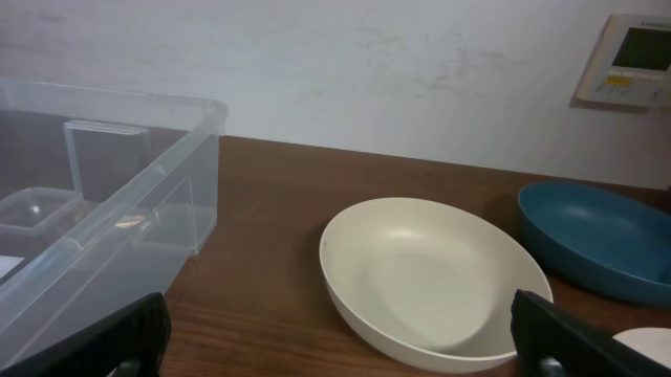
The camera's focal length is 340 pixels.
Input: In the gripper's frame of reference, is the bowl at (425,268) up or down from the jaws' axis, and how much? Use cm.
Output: 15.8 down
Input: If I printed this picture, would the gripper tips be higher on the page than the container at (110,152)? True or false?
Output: false
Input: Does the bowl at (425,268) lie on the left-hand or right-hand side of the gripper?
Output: right
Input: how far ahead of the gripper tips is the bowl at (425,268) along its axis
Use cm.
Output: 22.3
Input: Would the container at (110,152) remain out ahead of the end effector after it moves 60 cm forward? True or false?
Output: false
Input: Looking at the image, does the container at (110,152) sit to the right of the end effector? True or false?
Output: false
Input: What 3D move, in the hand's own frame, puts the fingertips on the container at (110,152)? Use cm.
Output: 25.2 to the left, 5.1 down, 28.9 forward
